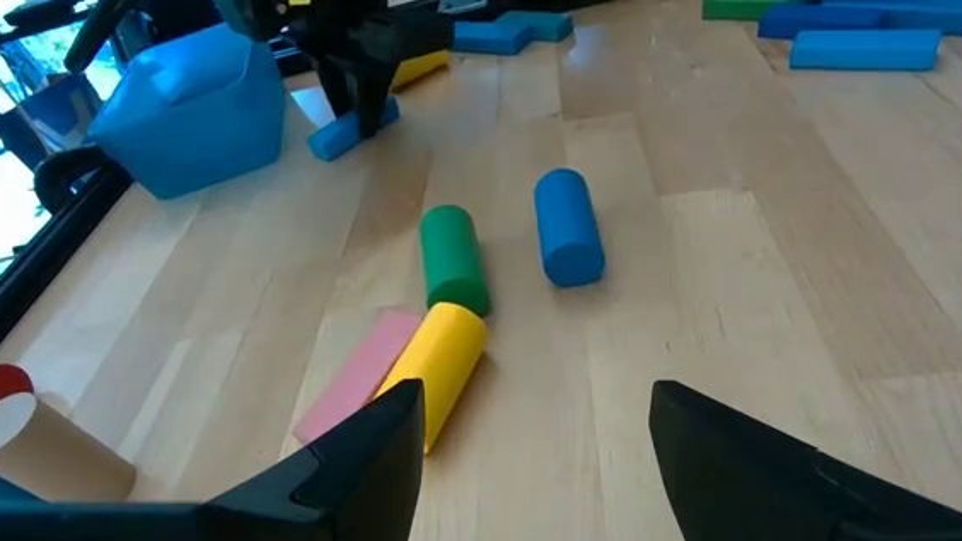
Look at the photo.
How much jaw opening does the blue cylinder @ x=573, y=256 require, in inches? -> 1.1 inches.
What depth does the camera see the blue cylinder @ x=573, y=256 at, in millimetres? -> 259 millimetres.
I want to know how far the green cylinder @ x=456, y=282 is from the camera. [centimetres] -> 25.7 centimetres.
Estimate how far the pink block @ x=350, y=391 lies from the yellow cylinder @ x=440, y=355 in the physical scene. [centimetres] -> 4.6 centimetres.
